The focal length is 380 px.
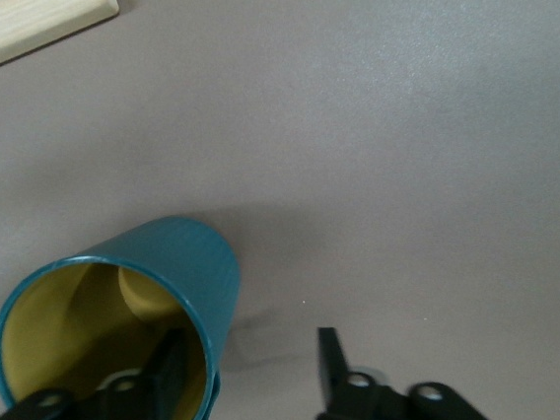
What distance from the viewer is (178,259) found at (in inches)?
5.84

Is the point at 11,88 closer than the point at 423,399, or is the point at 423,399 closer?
the point at 423,399

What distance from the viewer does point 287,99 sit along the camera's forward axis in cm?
20.4

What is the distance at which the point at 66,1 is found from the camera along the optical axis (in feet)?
0.613

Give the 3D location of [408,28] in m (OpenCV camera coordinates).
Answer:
(0.067, -0.095, 0.197)

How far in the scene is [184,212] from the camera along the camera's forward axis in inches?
8.44

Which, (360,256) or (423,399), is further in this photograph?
(360,256)

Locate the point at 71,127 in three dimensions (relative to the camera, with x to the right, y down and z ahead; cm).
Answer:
(-11.6, -4.6, 21.0)

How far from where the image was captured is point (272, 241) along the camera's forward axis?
0.706 feet

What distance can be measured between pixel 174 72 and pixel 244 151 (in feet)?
0.186

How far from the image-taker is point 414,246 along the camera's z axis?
0.699 feet

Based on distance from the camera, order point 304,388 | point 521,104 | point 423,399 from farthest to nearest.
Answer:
point 304,388 > point 521,104 > point 423,399

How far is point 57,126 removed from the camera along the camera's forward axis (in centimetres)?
21.0

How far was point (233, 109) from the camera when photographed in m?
0.206

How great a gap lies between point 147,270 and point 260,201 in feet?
0.317

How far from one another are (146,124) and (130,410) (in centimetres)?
15.2

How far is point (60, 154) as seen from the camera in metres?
0.212

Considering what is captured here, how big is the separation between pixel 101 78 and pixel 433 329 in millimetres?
234

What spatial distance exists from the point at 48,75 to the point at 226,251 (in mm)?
138

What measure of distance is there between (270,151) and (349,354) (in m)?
0.126

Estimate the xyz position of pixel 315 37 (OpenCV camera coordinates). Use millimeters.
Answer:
(18, -90, 199)

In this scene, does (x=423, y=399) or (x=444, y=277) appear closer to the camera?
(x=423, y=399)

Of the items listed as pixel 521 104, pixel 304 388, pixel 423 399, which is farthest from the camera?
pixel 304 388
